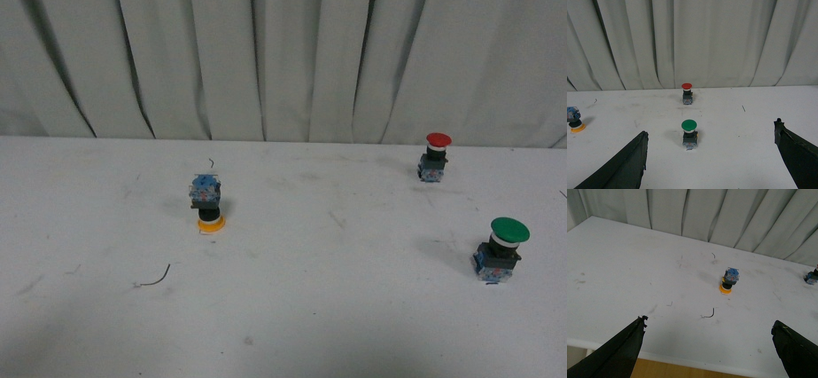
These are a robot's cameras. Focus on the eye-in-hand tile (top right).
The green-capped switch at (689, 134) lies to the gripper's left.
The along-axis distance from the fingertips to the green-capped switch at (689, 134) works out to 0.209 m.
